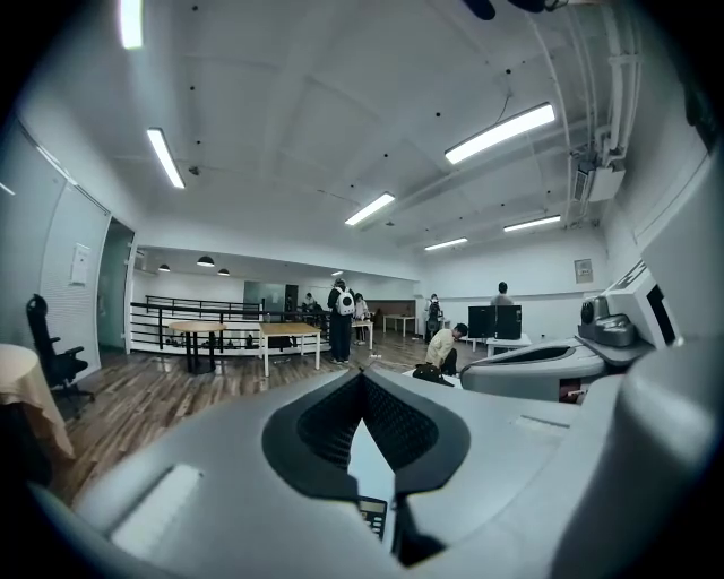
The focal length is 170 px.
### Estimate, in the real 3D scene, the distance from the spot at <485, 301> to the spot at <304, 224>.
I get 17.5ft.

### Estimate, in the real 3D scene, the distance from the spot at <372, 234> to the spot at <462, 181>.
I get 9.8ft.

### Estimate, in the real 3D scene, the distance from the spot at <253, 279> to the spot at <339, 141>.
I get 18.5ft.

